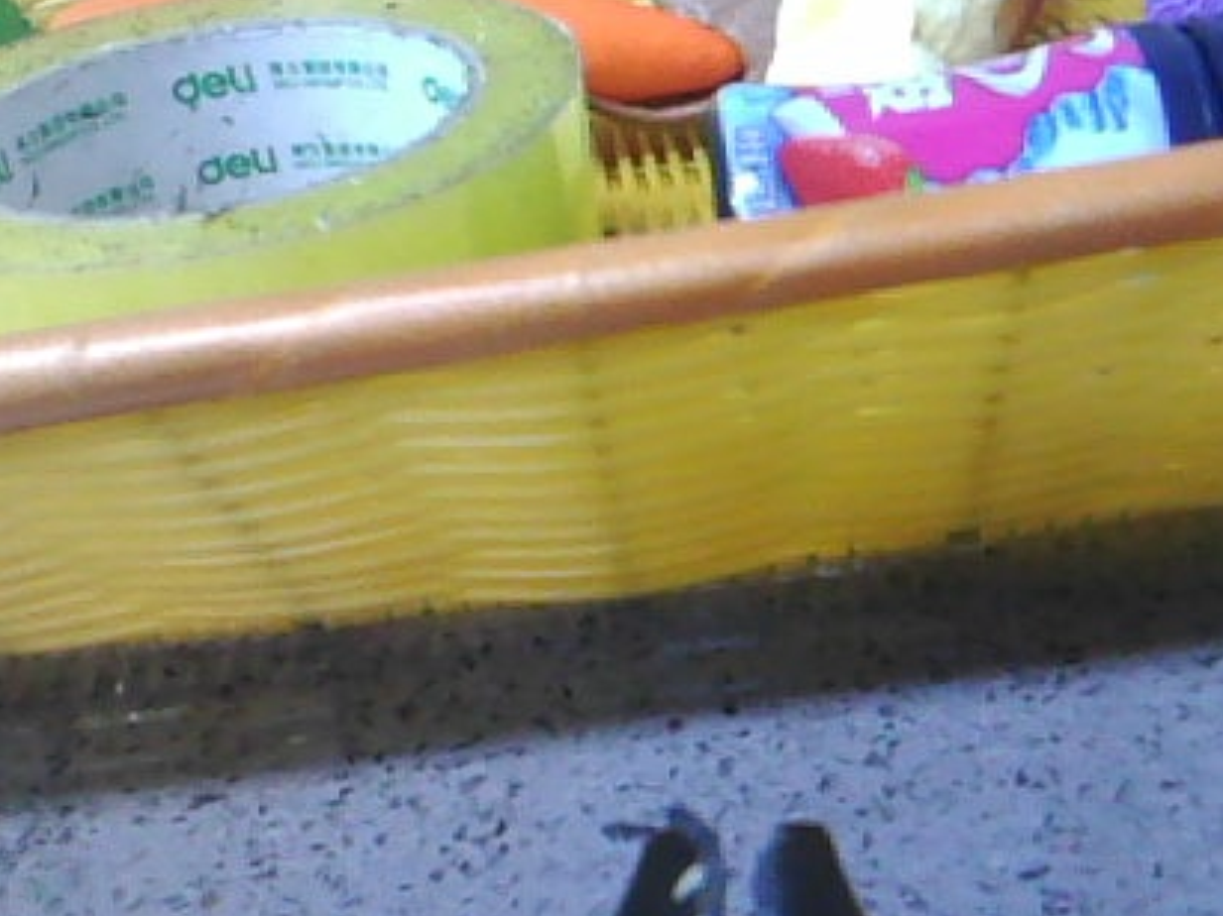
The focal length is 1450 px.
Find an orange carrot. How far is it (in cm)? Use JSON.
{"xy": [641, 52], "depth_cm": 31.1}
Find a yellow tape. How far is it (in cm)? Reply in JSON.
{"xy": [245, 141], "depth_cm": 26.4}
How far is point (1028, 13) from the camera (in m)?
0.28
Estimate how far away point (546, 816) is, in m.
0.18
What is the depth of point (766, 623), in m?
0.20
